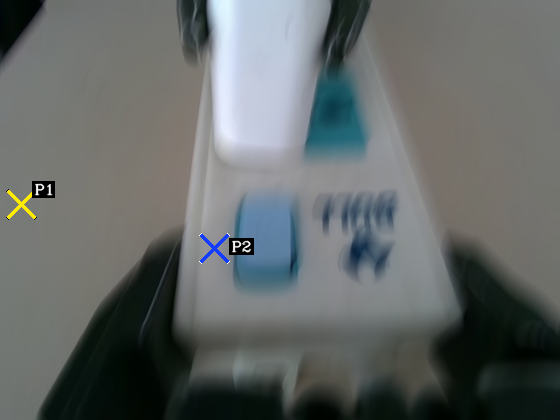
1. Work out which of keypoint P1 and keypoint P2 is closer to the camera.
keypoint P2
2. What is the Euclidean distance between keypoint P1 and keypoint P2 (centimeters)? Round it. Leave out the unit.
9
